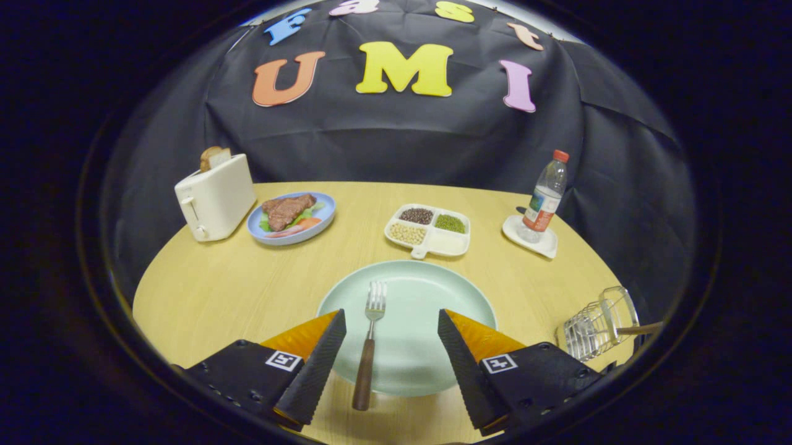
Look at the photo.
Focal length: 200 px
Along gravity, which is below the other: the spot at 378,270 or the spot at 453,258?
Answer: The spot at 453,258
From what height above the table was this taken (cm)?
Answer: Approximately 23.1 centimeters
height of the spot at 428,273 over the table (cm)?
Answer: Approximately 1.9 centimeters
